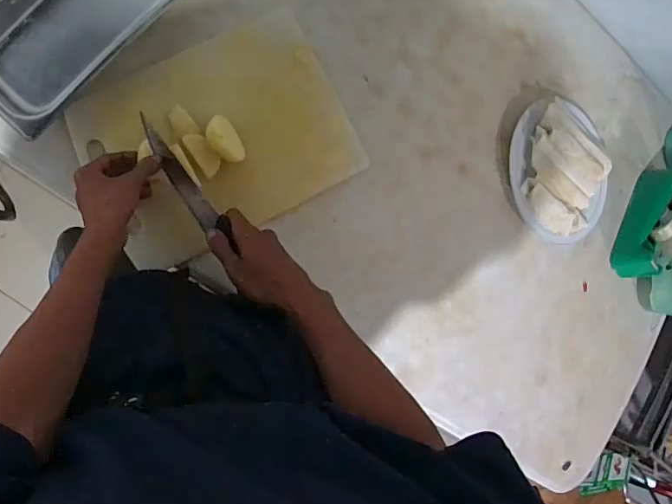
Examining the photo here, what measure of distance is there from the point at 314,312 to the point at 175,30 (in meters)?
0.39

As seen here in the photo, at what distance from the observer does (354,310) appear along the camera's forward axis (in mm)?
740

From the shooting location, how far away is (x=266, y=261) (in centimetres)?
56.8

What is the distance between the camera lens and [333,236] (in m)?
0.71

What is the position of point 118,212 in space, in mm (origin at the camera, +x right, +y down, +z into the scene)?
(-220, -39, 508)

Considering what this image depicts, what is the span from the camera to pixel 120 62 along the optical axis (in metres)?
0.59

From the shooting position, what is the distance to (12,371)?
0.35 meters

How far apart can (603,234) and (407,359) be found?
44.7 centimetres

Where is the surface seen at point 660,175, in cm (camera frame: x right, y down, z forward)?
(67.6, -12.4, 92.9)

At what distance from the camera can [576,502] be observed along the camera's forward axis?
68.22 inches

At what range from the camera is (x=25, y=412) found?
339 mm

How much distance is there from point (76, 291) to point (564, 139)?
2.368ft

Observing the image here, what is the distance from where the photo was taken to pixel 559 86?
2.801 ft

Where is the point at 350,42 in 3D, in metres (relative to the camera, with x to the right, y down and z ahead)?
(0.032, -0.285, 0.705)

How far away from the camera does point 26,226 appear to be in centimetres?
124.5

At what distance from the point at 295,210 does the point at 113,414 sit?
38.3cm
